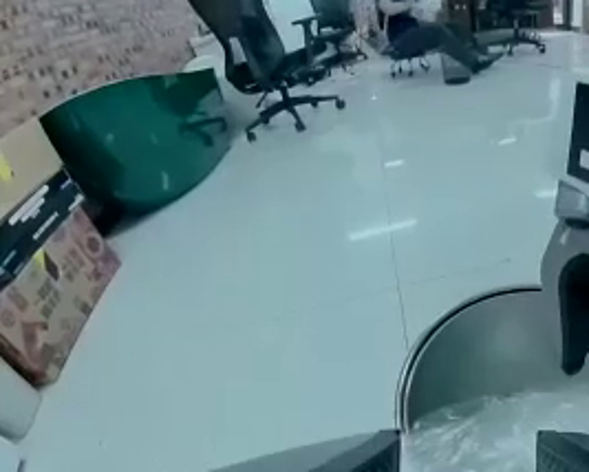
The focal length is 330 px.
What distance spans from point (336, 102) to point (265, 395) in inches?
82.38

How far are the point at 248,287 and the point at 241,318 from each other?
0.119 m

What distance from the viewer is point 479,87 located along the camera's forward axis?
1908mm

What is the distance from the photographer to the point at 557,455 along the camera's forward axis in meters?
0.055

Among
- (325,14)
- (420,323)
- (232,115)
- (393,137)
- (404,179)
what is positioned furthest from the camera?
(325,14)

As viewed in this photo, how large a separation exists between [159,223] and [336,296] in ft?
3.949

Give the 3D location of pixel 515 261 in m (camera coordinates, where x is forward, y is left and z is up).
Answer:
(0.666, -0.507, -0.053)

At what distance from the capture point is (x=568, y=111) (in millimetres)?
123

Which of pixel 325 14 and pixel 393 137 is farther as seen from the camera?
pixel 325 14

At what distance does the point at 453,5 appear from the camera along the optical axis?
3.229m

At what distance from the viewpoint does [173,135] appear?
184.5 cm

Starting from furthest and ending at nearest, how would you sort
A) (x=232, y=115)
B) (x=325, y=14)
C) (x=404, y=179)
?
(x=325, y=14)
(x=232, y=115)
(x=404, y=179)

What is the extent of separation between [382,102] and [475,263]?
173.7cm

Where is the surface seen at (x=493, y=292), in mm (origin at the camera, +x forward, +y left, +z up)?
(301, -201, -58)

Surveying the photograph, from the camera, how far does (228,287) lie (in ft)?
3.508

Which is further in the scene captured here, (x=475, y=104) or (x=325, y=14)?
(x=325, y=14)

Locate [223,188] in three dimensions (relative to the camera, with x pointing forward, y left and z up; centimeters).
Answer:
(177.5, 34.6, 22.9)

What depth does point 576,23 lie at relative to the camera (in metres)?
3.276

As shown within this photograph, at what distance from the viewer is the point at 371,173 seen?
1.314 metres

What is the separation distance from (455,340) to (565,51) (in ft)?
12.321

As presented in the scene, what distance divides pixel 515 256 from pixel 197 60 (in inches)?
112.34

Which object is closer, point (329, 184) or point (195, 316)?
point (195, 316)

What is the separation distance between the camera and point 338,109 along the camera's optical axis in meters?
2.322
